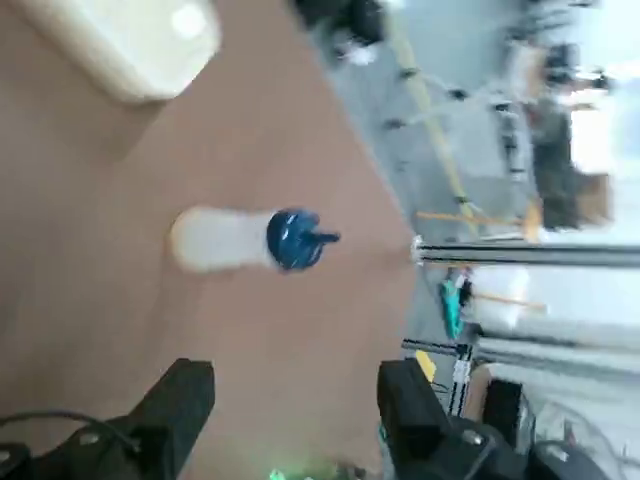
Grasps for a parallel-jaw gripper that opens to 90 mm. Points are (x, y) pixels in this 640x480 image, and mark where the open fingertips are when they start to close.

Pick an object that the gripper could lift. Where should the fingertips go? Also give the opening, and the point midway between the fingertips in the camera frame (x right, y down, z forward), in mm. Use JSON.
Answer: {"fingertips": [[302, 270], [314, 209]], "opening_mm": 60, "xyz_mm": [-13, -4, 356]}

